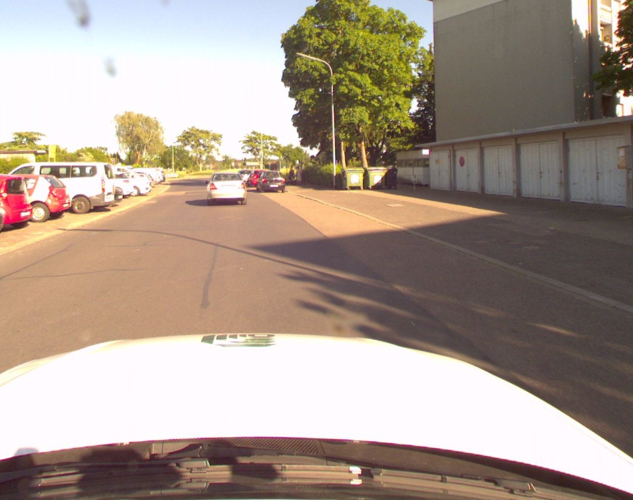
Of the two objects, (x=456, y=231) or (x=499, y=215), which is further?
(x=499, y=215)

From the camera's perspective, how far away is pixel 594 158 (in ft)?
56.3

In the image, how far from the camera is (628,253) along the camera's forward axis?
875 centimetres

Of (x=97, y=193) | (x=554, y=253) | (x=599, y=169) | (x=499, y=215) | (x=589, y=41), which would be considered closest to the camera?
(x=554, y=253)

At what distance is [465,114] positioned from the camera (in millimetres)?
38774

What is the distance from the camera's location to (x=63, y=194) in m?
13.5

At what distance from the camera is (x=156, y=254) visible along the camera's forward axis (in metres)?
7.97

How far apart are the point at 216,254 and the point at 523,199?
50.8 feet

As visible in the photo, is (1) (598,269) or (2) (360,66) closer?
(1) (598,269)

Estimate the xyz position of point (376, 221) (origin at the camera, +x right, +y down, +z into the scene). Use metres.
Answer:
(1.62, -0.89, 13.89)

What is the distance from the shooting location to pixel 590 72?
3389 centimetres

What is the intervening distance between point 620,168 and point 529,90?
2161 cm

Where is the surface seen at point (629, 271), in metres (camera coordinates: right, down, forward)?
(4.24, 0.21, 7.39)

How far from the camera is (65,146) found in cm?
4432

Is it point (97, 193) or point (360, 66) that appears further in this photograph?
point (360, 66)

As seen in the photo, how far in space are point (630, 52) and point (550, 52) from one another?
513cm

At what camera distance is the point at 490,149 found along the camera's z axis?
76.0ft

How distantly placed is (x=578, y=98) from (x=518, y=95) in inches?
153

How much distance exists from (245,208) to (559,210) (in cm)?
1045

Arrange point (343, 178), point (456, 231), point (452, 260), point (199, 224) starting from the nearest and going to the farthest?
1. point (452, 260)
2. point (456, 231)
3. point (199, 224)
4. point (343, 178)

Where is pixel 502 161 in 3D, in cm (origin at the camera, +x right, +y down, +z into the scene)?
(829, -416, 2225)

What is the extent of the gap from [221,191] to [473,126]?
27682mm

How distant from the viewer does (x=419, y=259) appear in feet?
26.0
